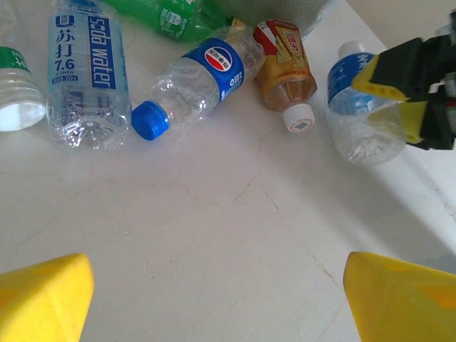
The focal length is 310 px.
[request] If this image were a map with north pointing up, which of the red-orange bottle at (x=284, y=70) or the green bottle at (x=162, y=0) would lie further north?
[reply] the green bottle
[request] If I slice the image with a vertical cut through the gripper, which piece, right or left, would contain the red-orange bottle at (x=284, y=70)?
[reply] right
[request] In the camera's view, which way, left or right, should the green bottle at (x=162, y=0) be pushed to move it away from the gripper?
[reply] left
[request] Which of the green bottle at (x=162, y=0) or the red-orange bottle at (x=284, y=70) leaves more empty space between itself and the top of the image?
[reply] the red-orange bottle
